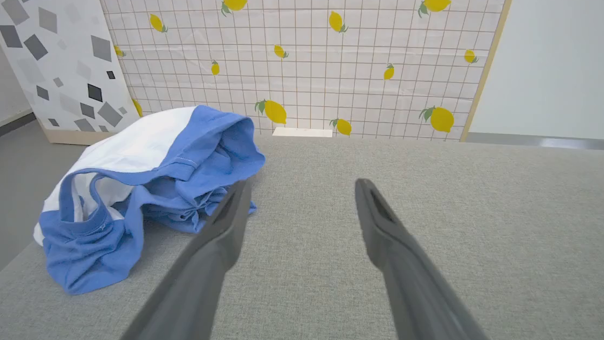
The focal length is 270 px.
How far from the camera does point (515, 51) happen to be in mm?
924

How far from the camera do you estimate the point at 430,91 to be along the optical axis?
0.882 meters

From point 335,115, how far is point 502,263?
77.9cm

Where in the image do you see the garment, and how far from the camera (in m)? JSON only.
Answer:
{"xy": [148, 185], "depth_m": 0.281}

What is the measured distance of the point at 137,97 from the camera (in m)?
1.011

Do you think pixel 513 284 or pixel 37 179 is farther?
pixel 37 179

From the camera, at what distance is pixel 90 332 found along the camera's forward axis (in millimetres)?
203

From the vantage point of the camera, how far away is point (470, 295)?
0.736 ft

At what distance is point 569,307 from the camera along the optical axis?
213 millimetres

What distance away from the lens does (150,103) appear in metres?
1.020

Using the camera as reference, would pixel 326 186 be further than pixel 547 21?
No

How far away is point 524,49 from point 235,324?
4.004 ft

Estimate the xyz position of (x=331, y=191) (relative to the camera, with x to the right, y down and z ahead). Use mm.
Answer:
(36, 27, 336)

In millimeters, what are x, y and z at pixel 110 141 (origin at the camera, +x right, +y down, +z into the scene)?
(-228, -34, 303)

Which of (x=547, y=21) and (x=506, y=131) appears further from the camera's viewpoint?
(x=506, y=131)

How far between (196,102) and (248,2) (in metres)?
0.405

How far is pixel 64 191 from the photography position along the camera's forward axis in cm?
23.7

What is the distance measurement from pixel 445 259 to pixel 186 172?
0.900ft
